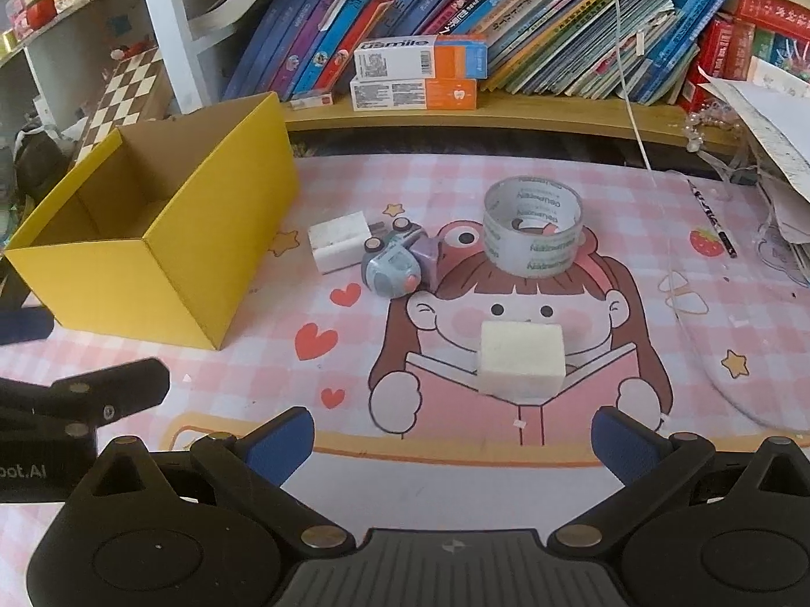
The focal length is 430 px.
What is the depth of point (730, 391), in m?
0.264
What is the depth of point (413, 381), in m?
0.284
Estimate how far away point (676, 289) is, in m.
0.328
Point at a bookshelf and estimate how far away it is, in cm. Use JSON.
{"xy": [465, 7], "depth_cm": 40.1}
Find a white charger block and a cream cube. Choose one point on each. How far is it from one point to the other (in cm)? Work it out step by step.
White charger block: pixel (337, 244), depth ≈ 33.6 cm
Cream cube: pixel (522, 365), depth ≈ 25.7 cm
Difference in the image plane ≈ 15.8 cm
Depth difference = 33.6 − 25.7 = 7.9 cm
Straight-line distance = √(difference in the image plane² + depth difference²) = √(15.8² + 7.9²) = 17.7 cm
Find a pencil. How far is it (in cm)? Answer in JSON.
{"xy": [711, 217], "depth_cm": 38.4}
